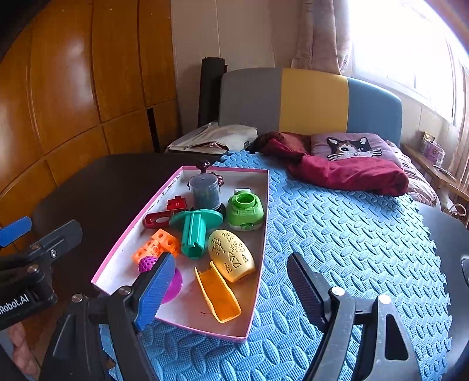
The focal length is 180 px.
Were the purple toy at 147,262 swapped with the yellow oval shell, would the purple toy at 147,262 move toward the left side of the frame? No.
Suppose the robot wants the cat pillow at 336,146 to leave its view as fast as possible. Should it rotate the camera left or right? Left.
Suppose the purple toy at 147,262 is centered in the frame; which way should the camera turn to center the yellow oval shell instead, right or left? Right.
